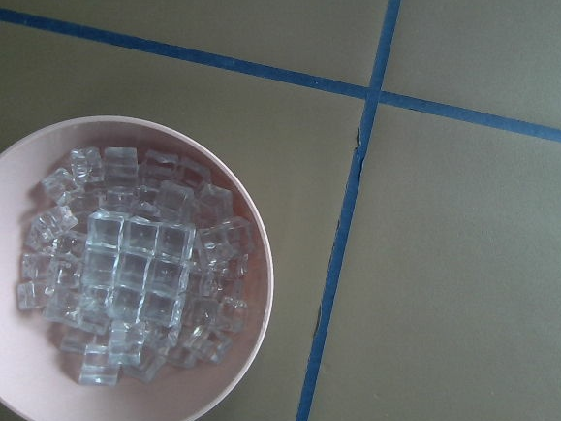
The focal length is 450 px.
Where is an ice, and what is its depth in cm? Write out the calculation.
Pixel: (31, 293)
Opposite edges: (17, 295), (46, 295)
Span in the image = 46 - 17 = 29 px
Actual span ≈ 2.0 cm
Distance from the camera = focal length · actual span / span in the image = 450 · 2.0 / 29 = 31.0 cm
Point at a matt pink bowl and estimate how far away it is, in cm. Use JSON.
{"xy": [37, 390], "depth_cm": 29.9}
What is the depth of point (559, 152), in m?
0.372
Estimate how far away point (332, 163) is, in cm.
37.0
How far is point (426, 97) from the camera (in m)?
0.369
